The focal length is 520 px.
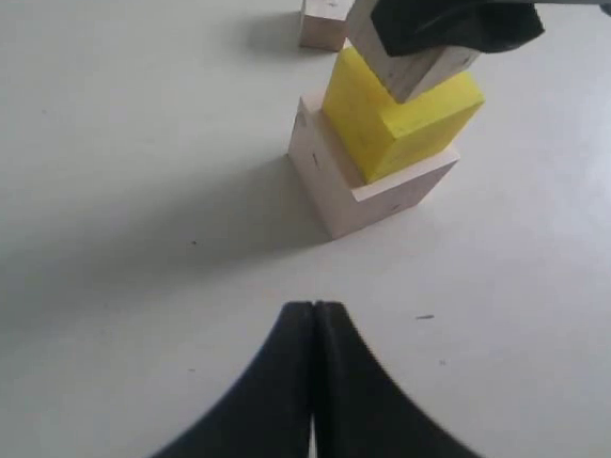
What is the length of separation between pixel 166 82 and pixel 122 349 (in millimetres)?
204

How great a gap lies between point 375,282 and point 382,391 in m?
0.302

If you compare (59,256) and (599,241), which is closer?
(59,256)

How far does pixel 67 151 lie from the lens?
38.2 centimetres

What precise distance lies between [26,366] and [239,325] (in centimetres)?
13.0

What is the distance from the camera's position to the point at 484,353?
37.4 cm

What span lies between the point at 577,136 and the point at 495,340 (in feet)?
0.659

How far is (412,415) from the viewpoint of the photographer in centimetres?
7.5

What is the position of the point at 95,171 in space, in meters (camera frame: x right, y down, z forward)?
(-0.150, -0.042, 0.380)

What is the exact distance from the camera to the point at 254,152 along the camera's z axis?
403 mm

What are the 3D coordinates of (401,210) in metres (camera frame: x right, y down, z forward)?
(0.073, -0.014, 0.398)

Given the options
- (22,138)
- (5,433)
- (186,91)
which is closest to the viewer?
(5,433)

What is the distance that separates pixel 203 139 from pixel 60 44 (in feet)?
0.450

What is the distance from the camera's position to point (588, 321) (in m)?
0.393

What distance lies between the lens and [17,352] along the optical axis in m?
0.333

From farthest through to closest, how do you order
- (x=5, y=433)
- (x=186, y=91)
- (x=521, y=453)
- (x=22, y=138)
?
(x=186, y=91)
(x=22, y=138)
(x=521, y=453)
(x=5, y=433)

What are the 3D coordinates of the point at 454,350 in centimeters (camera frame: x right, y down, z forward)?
(10.4, 8.5, 37.2)

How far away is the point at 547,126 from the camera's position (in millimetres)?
450

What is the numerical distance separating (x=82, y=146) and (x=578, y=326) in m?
0.385

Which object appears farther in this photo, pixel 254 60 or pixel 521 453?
pixel 254 60

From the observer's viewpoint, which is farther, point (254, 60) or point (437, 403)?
point (254, 60)

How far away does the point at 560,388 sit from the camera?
14.70 inches

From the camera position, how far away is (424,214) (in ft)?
1.329
